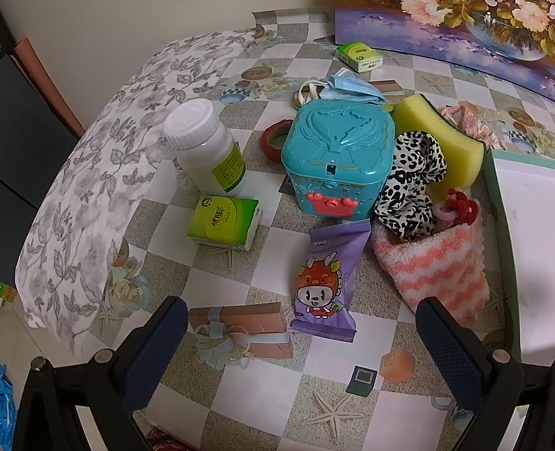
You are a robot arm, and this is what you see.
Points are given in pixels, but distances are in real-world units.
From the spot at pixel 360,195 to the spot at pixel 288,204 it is 9.3 cm.
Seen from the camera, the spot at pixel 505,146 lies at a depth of 24.2 cm.
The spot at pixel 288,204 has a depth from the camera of 27.0 cm.
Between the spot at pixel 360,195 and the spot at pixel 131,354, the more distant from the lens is the spot at pixel 360,195.
